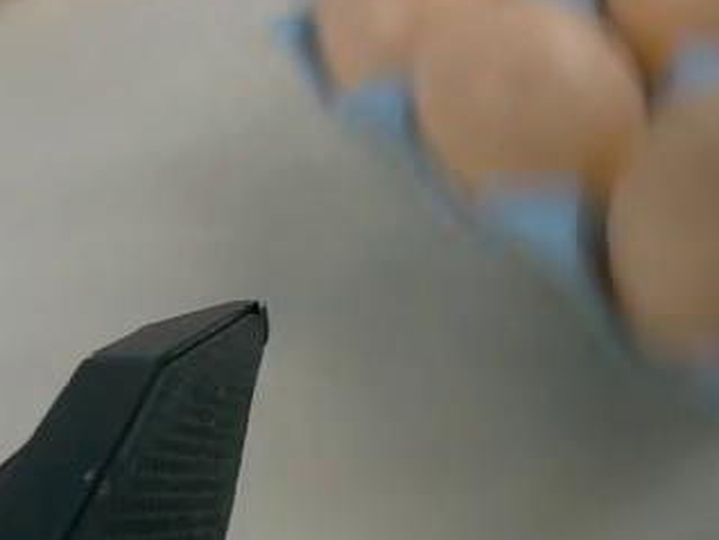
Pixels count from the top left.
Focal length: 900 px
Question: From this vantage point, how far off is the spot at pixel (661, 218)?
(A) 71.4 centimeters (B) 22.0 centimeters (C) 39.6 centimeters (D) 12.2 centimeters
Answer: D

Question: Say the depth of the spot at pixel (152, 414).
(A) 7.3 centimeters (B) 3.9 centimeters (C) 26.1 centimeters (D) 13.8 centimeters
Answer: A

Question: Assess if the spot at pixel (618, 159) is at a larger distance from the camera than the spot at pixel (403, 91).
(A) No (B) Yes
Answer: A

Question: Tell me the distance between the spot at pixel (403, 91) and the spot at pixel (618, 159).
(A) 9.0 centimeters (B) 15.7 centimeters (C) 5.2 centimeters (D) 27.4 centimeters
Answer: C

Question: Estimate the distance between the camera and the spot at pixel (557, 21).
(A) 7.1 centimeters (B) 15.0 centimeters (C) 31.6 centimeters (D) 66.6 centimeters
Answer: B

